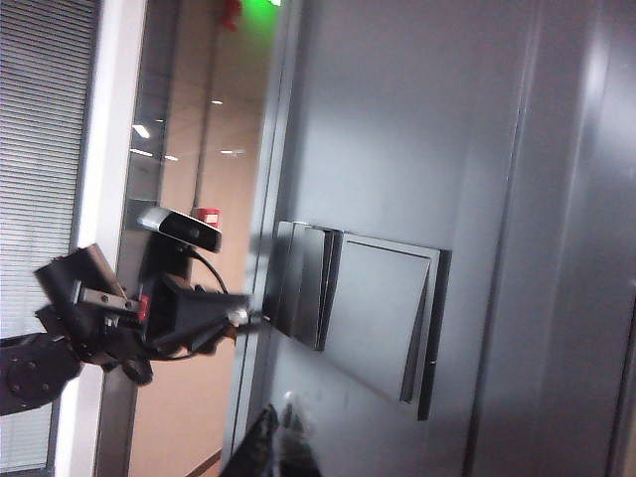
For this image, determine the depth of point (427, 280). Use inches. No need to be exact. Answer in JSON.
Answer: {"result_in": 10}
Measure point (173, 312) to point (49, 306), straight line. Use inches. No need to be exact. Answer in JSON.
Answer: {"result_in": 5}
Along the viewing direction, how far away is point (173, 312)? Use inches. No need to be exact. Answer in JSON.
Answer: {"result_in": 15}
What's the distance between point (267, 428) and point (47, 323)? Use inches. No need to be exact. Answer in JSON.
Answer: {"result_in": 16}
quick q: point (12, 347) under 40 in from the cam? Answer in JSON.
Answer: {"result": true}
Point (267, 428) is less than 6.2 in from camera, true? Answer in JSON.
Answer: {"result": true}
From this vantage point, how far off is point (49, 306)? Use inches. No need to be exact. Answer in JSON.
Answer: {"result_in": 16}
